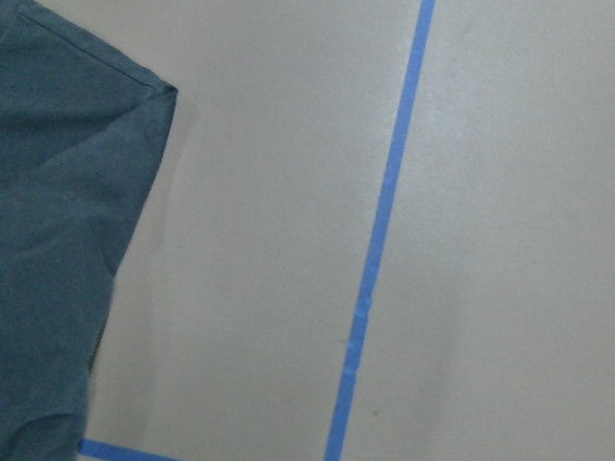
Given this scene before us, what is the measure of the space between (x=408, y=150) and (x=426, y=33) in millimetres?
98

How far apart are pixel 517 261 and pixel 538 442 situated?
0.376 feet

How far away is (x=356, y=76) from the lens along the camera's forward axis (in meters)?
0.371

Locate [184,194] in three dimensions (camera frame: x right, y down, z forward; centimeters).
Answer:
(-8.5, -2.5, 34.9)

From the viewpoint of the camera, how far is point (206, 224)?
343 mm

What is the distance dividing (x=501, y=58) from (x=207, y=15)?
8.85 inches

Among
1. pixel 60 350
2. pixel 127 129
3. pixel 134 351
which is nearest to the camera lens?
pixel 60 350

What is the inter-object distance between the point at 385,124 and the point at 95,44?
0.729 feet

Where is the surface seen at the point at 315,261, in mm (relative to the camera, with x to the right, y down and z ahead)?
(5, 21, 336)

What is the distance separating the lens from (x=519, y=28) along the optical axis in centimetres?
38.1

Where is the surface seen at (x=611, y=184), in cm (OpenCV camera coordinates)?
(21.4, -3.2, 35.0)

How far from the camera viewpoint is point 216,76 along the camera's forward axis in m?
0.371

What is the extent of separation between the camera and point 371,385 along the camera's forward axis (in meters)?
0.316

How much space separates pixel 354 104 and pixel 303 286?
13.8 centimetres

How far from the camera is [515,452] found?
30.6 cm

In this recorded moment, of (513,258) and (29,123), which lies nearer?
(513,258)

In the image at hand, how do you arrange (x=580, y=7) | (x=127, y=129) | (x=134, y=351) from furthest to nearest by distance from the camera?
(x=580, y=7) > (x=127, y=129) > (x=134, y=351)

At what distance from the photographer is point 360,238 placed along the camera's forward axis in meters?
0.340

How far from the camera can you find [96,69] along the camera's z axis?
0.369 meters

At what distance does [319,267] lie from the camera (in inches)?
13.17

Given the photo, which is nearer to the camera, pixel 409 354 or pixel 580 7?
pixel 409 354

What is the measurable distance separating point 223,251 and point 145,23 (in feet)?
0.622
